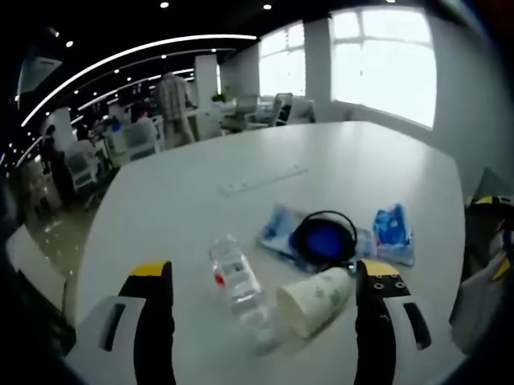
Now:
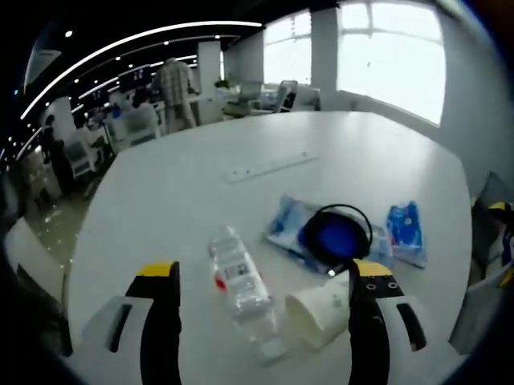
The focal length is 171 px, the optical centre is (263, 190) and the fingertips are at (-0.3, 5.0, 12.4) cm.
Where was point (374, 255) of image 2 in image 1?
[360, 255]
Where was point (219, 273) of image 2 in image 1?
[218, 270]
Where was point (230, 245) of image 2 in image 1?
[227, 247]
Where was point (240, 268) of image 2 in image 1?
[236, 266]
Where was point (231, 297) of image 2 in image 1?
[229, 290]
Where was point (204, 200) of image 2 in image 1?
[203, 210]
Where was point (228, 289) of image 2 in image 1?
[226, 284]
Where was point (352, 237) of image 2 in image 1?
[339, 240]
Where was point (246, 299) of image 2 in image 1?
[242, 291]
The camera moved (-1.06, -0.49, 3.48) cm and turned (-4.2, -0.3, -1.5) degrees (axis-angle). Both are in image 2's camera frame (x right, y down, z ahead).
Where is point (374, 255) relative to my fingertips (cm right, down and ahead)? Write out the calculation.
Match in image 1: (360, 255)
Lens distortion: too large to triangulate
Depth ≈ 21.0 cm
Right of the camera ≈ 17.3 cm
Down from the camera ≈ 10.1 cm
Offset = (right, down, depth) − fingertips = (17.3, 10.1, 21.0) − (-0.3, 5.0, 12.4) = (17.6, 5.1, 8.6) cm
Would the fingertips close on that exact spot? no
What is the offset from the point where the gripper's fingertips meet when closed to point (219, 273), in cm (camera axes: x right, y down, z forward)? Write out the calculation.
Match in image 1: (218, 270)
Lens distortion: noticeable, but triangulation still works here
With the camera's turn undone = (218, 270) rotated by (4.2, 0.3, 1.5) degrees = (218, 254)
Parallax in y = 254 − 273 = -19 px
Pixels from centre = 254 − 190 = 64 px
Depth = (focal length × move down − pixels from centre × move ahead) / parallax = (171 × (-0.49) − 64 × 3.48) / (-19) = (-83.79 − 222.72) / (-19) = -306.51 / (-19) = 16.1 cm
Right of the camera ≈ -4.7 cm
Down from the camera ≈ 8.7 cm
Offset = (right, down, depth) − fingertips = (-4.7, 8.7, 16.1) − (-0.3, 5.0, 12.4) = (-4.4, 3.7, 3.7) cm
Would the fingertips close on that exact spot? no
